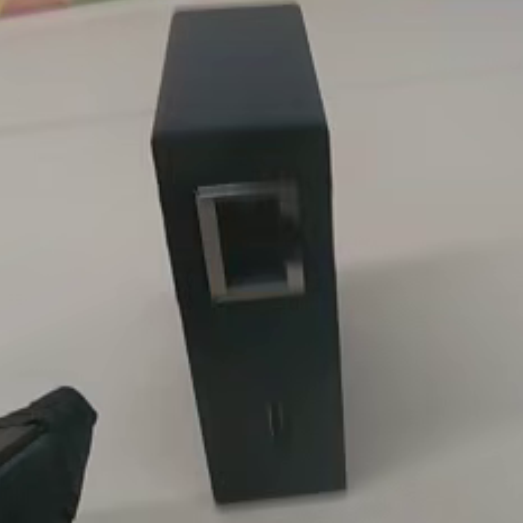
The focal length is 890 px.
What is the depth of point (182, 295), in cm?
10.3
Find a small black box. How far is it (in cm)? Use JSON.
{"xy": [241, 126], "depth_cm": 9.3}
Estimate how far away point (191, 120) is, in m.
0.095
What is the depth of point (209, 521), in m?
0.123
